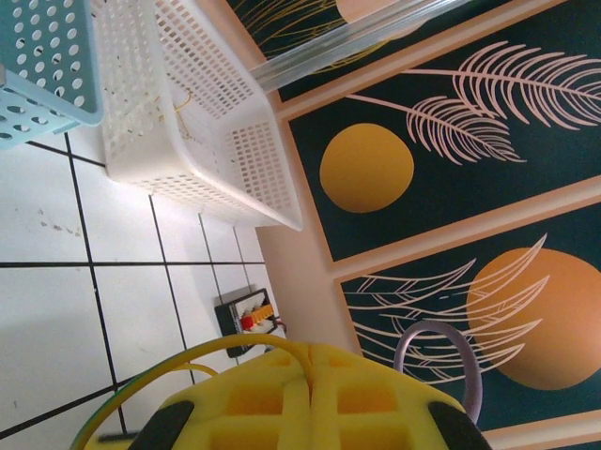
Input: How far does point (452, 307) lie from the point of view of this shot (cm)? A rough figure will do.
Output: 65
Input: Point (552, 23) — depth (cm)? A rough figure will do.
Output: 65
Input: quick q: point (70, 303) under 20 centimeters from the cam?
Output: No.
